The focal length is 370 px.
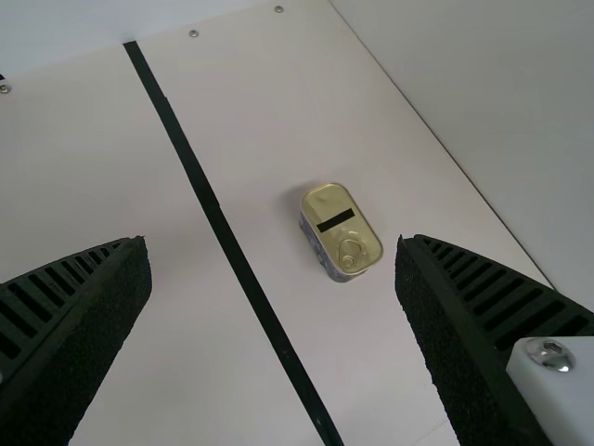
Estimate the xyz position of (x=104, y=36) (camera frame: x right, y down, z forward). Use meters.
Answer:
(-0.264, -0.253, 0.492)

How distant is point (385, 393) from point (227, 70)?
451mm

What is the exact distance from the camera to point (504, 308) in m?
0.077

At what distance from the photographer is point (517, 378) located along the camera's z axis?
0.061m

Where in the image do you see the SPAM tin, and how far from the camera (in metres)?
(329, 201), 0.391 metres

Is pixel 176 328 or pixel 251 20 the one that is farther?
pixel 251 20

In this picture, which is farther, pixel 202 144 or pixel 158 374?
pixel 202 144

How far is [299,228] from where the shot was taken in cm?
42.5

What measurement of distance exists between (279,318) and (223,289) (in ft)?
0.222

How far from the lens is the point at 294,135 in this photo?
0.476 metres

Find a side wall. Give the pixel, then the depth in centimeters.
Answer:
(500,102), 38.8 centimeters

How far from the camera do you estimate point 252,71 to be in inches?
20.18

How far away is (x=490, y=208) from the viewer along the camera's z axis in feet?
1.512

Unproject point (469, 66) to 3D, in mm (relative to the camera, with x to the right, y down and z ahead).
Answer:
(191, -174, 403)

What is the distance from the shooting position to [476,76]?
0.400 meters

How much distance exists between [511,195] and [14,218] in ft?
1.859

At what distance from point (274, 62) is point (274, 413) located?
44.8 centimetres

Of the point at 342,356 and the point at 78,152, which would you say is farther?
the point at 78,152

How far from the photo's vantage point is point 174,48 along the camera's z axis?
1.692 feet
